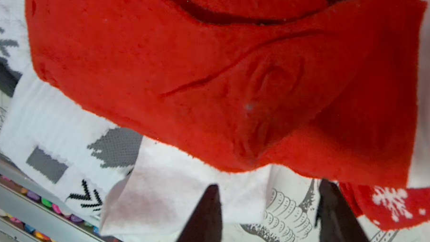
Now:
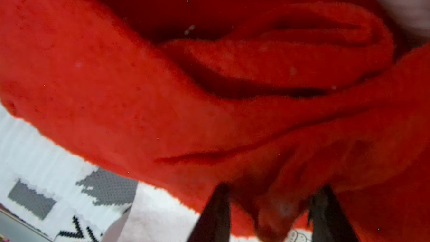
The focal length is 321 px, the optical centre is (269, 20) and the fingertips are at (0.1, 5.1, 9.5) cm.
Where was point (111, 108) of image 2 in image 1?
[129, 51]
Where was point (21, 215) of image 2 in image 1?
[35, 181]
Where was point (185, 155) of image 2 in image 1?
[183, 86]
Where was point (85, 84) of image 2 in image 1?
[109, 36]
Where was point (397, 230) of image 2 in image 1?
[342, 147]
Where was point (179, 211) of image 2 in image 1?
[175, 166]
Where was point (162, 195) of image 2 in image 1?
[161, 150]
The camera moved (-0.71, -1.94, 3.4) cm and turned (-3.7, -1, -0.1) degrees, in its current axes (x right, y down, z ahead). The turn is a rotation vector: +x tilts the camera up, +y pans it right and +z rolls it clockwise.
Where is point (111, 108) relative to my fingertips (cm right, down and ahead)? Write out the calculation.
Match in image 1: (129, 51)
Lens distortion: small
Corrected for the turn = (129, 51) rotated by (3.7, 1, 0.1) degrees = (136, 30)
Shift in y = 30 − 108 = -78 px
Pixels from centre = 30 − 20 = 10 px
Depth = (focal length × move down − pixels from centre × move ahead) ÷ shift = (321 × (-1.94) − 10 × 3.4) ÷ (-78) = (-622.74 − 34) ÷ (-78) = -656.74 ÷ (-78) = 8.4 cm
Right of the camera ≈ -4.1 cm
Down from the camera ≈ 2.1 cm
Offset = (right, down, depth) − fingertips = (-4.1, 2.1, 8.4) − (0.1, 5.1, 9.5) = (-4.2, -3.0, -1.1) cm
Between the fingers? no
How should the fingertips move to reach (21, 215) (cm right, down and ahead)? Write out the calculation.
Match in image 1: (35, 181)
Lens distortion: small
Corrected for the turn = (35, 181) rotated by (3.7, 1, 0.1) degrees = (50, 154)
Shift in y = 154 − 215 = -61 px
Pixels from centre = 154 − 20 = 134 px
Depth = (focal length × move down − pixels from centre × move ahead) ÷ shift = (321 × (-1.94) − 134 × 3.4) ÷ (-61) = (-622.74 − 455.6) ÷ (-61) = -1078.34 ÷ (-61) = 17.7 cm
Right of the camera ≈ -13.7 cm
Down from the camera ≈ 10.1 cm
Offset = (right, down, depth) − fingertips = (-13.7, 10.1, 17.7) − (0.1, 5.1, 9.5) = (-13.8, 5.0, 8.2) cm
Between the fingers? no
